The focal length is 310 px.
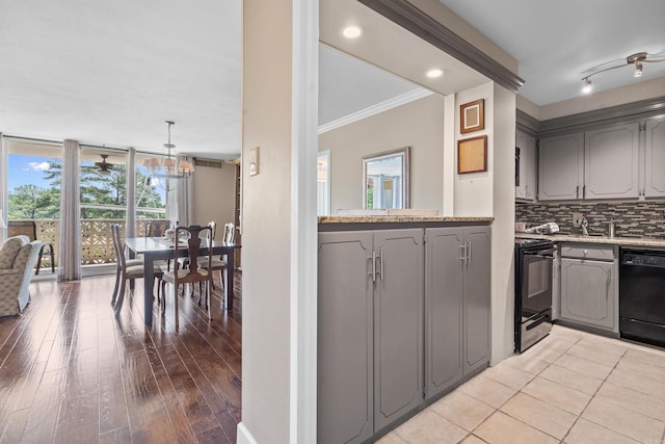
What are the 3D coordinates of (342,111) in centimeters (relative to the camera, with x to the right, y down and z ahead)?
(13, -145, 408)

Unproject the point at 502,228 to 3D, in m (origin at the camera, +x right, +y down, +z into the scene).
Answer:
(1.37, 0.05, 2.49)

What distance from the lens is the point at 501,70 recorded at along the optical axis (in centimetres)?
242

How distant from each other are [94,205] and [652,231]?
341 inches

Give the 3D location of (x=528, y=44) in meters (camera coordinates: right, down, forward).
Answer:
(1.52, -1.38, 2.41)

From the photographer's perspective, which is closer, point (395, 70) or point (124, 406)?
point (124, 406)

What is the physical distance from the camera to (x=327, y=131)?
4.75m

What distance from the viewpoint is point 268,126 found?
1.36m

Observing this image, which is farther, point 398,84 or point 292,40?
point 398,84

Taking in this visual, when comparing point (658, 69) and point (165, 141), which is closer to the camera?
point (658, 69)

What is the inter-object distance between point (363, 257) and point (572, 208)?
362 centimetres

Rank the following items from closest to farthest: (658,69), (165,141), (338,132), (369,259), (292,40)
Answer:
1. (292,40)
2. (369,259)
3. (658,69)
4. (338,132)
5. (165,141)

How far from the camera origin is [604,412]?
1840 millimetres

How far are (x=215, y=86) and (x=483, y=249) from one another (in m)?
3.12

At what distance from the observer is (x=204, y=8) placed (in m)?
2.07

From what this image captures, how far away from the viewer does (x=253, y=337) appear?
4.95 feet

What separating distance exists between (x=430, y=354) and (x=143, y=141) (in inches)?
244

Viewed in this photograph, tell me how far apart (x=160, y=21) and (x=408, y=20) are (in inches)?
68.4

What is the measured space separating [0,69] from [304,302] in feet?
12.9

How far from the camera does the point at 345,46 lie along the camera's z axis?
200 centimetres

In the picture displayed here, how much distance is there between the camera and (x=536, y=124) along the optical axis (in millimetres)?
3723

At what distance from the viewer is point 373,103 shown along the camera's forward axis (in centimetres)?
376

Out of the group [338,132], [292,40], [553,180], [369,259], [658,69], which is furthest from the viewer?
[338,132]
